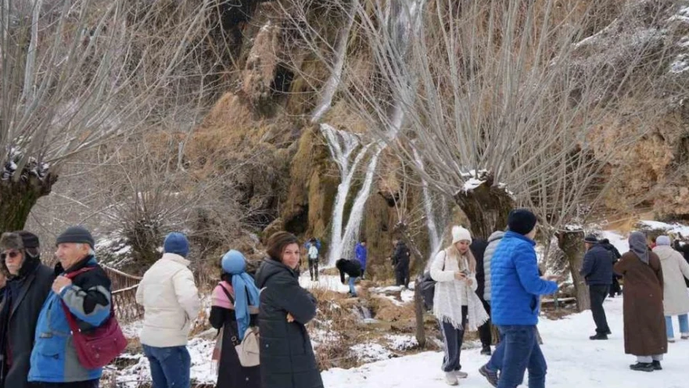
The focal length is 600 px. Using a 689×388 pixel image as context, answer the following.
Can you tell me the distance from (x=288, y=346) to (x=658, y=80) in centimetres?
1404

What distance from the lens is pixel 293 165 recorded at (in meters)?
28.4

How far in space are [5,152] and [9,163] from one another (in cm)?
15

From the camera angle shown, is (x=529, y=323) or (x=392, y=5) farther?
(x=392, y=5)

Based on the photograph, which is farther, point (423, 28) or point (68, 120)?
point (423, 28)

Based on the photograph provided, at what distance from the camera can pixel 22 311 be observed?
3.89 m

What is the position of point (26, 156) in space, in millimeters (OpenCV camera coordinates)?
(-3211, -375, 6037)

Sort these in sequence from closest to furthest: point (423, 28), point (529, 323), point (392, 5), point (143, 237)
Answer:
point (529, 323)
point (423, 28)
point (392, 5)
point (143, 237)

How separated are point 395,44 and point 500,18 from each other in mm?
2456

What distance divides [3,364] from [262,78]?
2857 cm

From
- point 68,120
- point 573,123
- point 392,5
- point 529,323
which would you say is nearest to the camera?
point 529,323

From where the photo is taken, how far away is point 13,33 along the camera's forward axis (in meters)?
6.40

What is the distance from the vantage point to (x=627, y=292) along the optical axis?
22.1ft

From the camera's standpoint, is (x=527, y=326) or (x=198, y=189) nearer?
(x=527, y=326)

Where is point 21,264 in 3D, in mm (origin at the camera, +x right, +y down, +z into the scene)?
(-2189, 474, 4023)

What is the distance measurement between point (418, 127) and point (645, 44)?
323 inches

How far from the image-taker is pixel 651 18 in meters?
16.7

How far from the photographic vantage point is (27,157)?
6.07 m

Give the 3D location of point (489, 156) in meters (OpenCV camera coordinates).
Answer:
(2.08, -0.54, 8.66)

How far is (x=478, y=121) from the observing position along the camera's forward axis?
879cm

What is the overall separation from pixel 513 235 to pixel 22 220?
506 cm

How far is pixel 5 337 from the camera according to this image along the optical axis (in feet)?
13.3

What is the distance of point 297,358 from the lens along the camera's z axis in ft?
12.7
